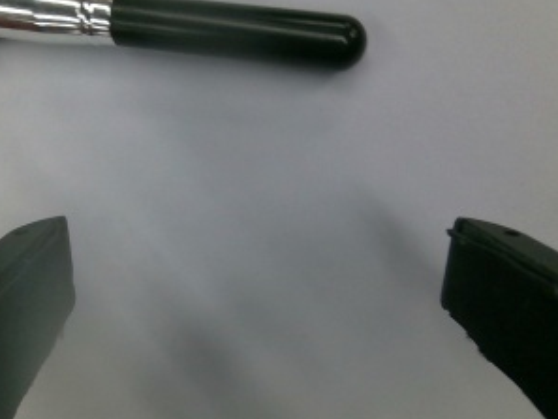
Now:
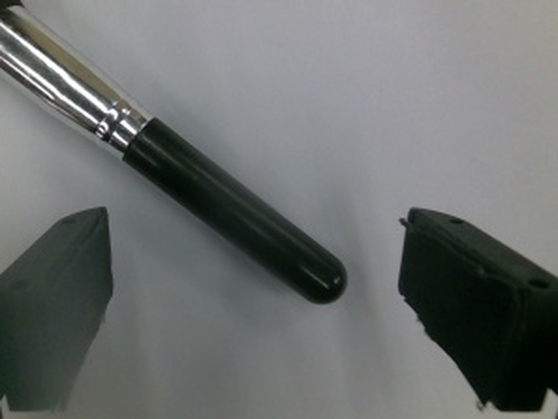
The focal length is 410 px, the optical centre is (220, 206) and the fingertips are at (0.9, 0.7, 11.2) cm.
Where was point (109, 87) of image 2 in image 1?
out of view
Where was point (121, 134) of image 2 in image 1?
[99, 18]
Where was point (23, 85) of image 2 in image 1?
[13, 29]
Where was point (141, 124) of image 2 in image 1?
[110, 0]
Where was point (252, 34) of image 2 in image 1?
out of view
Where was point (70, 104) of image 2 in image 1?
[50, 18]
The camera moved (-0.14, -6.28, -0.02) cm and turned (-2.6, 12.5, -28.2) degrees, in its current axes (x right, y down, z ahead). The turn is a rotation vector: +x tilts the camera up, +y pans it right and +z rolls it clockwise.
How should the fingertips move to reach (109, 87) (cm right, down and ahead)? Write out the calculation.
Same point in image 1: out of view, so can't triangulate
Depth by eye ~ 11.9 cm
Right of the camera = (x - centre x) * depth / focal length = (109 - 220) * 11.9 / 410 = -3.2 cm
Down from the camera = (y - centre y) * depth / focal length = (87 - 206) * 11.9 / 410 = -3.5 cm
From the fingertips = (right, down, depth) - fingertips = (-3.2, -3.5, 11.9) - (0.9, 0.7, 11.2) = (-4.1, -4.2, 0.7) cm
Between the fingers? no
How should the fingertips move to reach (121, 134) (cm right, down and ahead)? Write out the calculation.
Same point in image 1: (99, 18)
Lens distortion: small
With the camera's turn undone = (99, 18) rotated by (2.6, -12.5, 28.2) degrees = (116, -79)
Parallax in y = -79 - 134 = -213 px
Pixels from centre = -79 - 206 = -285 px
Depth = (focal length * move down - pixels from centre * move ahead) / parallax = (410 * (-6.28) - (-285) * (-0.02)) / (-213) = (-2574.8 - 5.7) / (-213) = -2580.5 / (-213) = 12.1 cm
Right of the camera = (x - centre x) * depth / focal length = (121 - 220) * 12.1 / 410 = -2.9 cm
Down from the camera = (y - centre y) * depth / focal length = (134 - 206) * 12.1 / 410 = -2.1 cm
From the fingertips = (right, down, depth) - fingertips = (-2.9, -2.1, 12.1) - (0.9, 0.7, 11.2) = (-3.8, -2.8, 0.9) cm
Between the fingers? no
